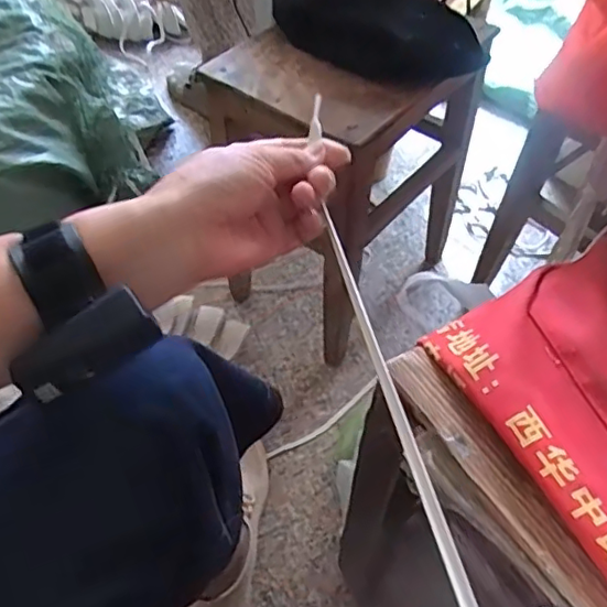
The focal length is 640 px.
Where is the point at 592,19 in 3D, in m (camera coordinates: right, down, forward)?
(0.241, -0.237, 0.526)

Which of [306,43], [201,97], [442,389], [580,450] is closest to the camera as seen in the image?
[580,450]

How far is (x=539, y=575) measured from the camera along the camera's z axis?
0.37 m

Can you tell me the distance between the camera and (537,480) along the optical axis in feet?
1.23

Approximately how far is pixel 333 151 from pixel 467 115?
20.55 inches

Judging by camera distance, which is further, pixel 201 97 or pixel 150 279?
pixel 201 97

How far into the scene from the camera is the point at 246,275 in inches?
42.13

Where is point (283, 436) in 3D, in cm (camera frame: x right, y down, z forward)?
(-2.8, 18.9, 92.6)

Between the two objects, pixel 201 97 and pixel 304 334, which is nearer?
pixel 304 334

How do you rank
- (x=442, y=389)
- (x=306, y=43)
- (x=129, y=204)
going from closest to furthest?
(x=129, y=204), (x=442, y=389), (x=306, y=43)

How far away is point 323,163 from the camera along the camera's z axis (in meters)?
0.41

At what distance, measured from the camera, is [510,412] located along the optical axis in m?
0.39

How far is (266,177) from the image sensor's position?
37.6 cm

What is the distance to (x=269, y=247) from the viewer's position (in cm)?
39.3

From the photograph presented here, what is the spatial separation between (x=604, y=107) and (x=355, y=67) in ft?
1.10

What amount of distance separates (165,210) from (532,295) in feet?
0.88

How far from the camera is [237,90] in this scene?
28.01 inches

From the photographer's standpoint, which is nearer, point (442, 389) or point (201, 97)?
point (442, 389)

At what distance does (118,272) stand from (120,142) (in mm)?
779

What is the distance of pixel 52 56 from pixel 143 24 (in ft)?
1.82

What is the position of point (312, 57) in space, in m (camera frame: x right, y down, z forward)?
(0.011, -0.296, 0.760)

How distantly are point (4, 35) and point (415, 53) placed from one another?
66.1 cm

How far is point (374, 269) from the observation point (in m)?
1.11
